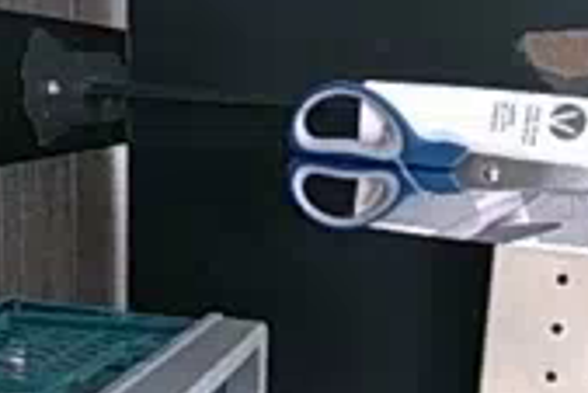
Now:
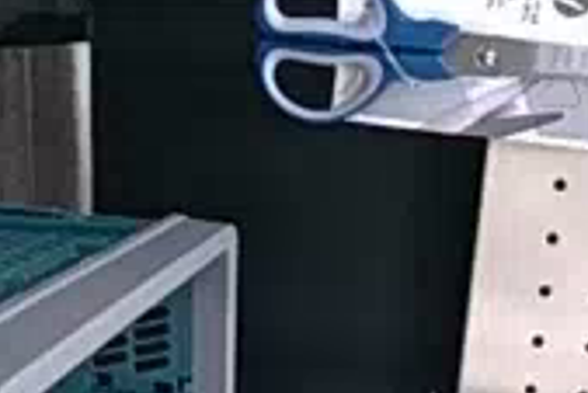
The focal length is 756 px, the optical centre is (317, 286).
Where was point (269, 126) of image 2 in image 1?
[292, 222]
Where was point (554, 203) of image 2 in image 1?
[557, 296]
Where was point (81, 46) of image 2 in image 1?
[120, 149]
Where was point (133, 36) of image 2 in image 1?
[168, 144]
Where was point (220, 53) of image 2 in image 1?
[245, 158]
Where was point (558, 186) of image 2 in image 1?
[560, 280]
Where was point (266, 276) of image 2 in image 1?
[289, 359]
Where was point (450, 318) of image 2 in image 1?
out of view
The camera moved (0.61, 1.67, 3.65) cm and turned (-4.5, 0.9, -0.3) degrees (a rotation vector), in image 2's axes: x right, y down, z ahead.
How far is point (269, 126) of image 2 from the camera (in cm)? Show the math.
Same point in image 1: (292, 222)
Lens distortion: small
Corrected for the turn = (292, 222) rotated by (4.5, -0.9, 0.3) degrees = (280, 161)
Disparity in y = 161 − 126 = 35 px
Pixels from centre = 161 − 286 = -125 px
Depth = (focal length × move down − pixels from centre × move ahead) ÷ disparity = (756 × 1.67 − (-125) × 3.65) ÷ 35 = (1262.52 − (-456.25)) ÷ 35 = 1718.77 ÷ 35 = 49.1 cm
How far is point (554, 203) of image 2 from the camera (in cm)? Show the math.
Same point in image 1: (557, 296)
Lens distortion: small
Corrected for the turn = (557, 296) rotated by (4.5, -0.9, 0.3) degrees = (545, 238)
Disparity in y = 238 − 203 = 35 px
Pixels from centre = 238 − 286 = -48 px
Depth = (focal length × move down − pixels from centre × move ahead) ÷ disparity = (756 × 1.67 − (-48) × 3.65) ÷ 35 = (1262.52 − (-175.2)) ÷ 35 = 1437.72 ÷ 35 = 41.1 cm
